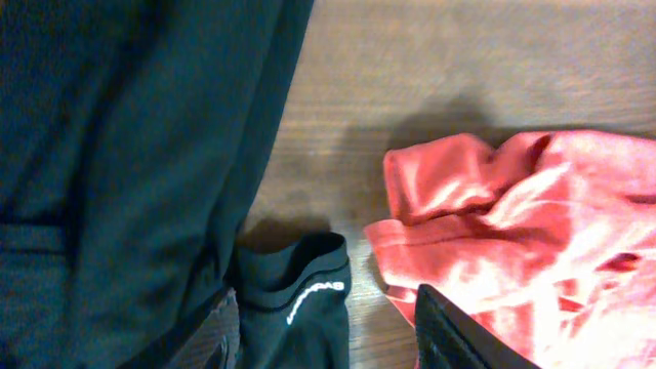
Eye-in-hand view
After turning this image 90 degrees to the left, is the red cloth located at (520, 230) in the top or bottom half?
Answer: top
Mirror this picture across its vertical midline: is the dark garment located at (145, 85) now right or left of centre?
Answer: right
